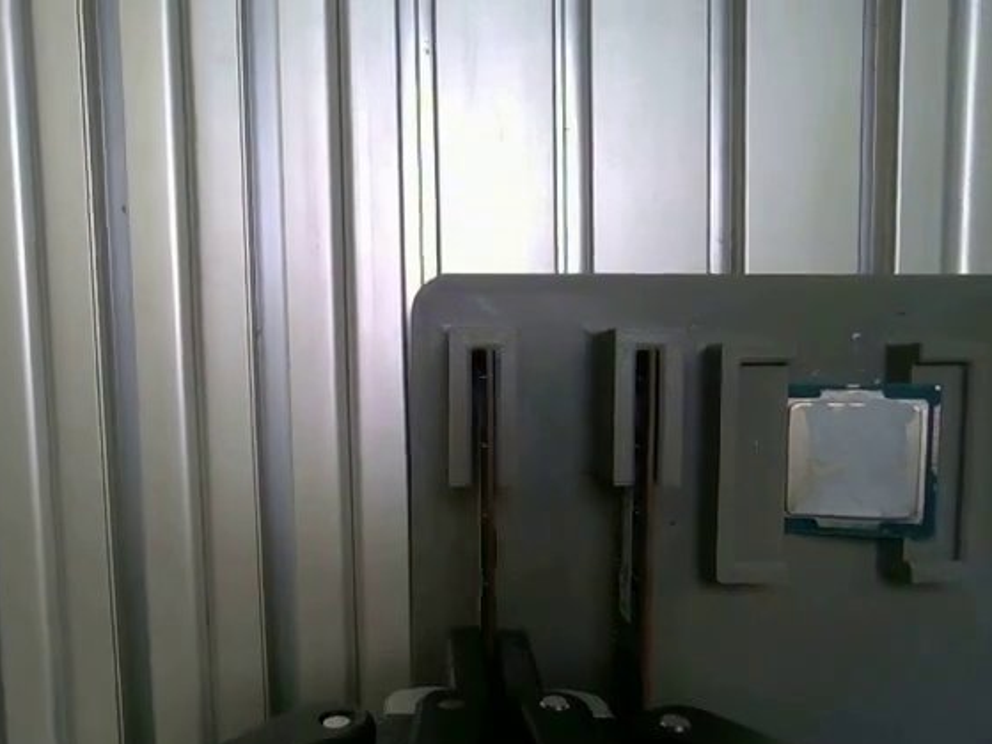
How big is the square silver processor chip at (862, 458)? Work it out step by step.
True size ≈ 3.5 cm
Opposite edges: (861, 534), (864, 390)
Size in the image = √((864 − 861)² + (534 − 390)²) = 144 px
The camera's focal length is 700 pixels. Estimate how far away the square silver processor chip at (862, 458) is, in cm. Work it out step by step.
Depth = focal length × true size / size in the image = 700 × 3.5 / 144 = 17.0 cm
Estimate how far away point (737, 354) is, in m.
0.164
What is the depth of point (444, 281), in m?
0.173
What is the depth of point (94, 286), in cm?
17.9
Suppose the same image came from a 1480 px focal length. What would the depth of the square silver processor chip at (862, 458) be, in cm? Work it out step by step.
Depth = focal length × true size / size in the image = 1480 × 3.5 / 144 = 36.0 cm
